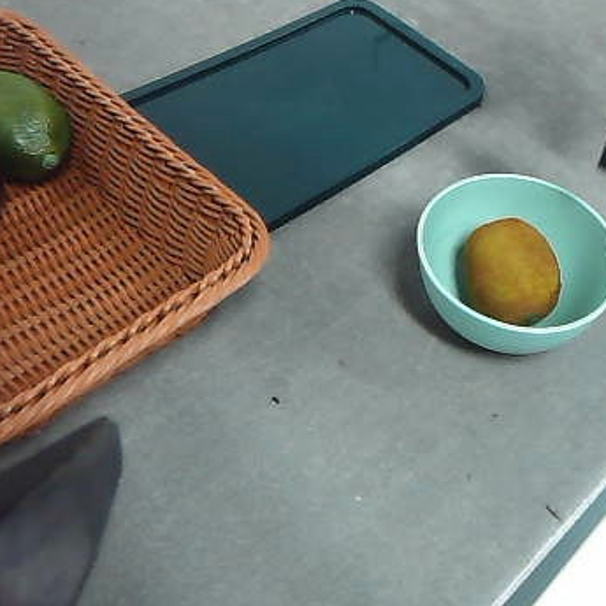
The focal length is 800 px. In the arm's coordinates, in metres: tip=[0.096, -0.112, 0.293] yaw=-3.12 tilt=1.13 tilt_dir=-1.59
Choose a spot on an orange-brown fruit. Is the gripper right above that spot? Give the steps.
Orange-brown fruit: at (512, 269)
Going straight down, the gripper lands: below the picture
Error right in the picture ≈ 0.074 m
Error up in the picture ≈ 0.248 m
Picture right, in the arm's axes = (cos(yaw), sin(yaw)) = (cos(-3.12), sin(-3.12)) = (-1.000, -0.022)
Picture up, in the arm's axes = (-sin(yaw), cos(yaw)) = (0.022, -1.000)
Move = error right · picture right + error up · picture up = 0.074 · (-1.000, -0.022) + 0.248 · (0.022, -1.000) = (-0.069, -0.250) m
New position = tip + move = (0.096, -0.112) + (-0.069, -0.250) = (0.027, -0.362) m
Length of the move = √((-0.069)² + (-0.250)²) = 0.259 m
Lined up (within 0.02 m)? 0.259 ≥ 0.02, so no
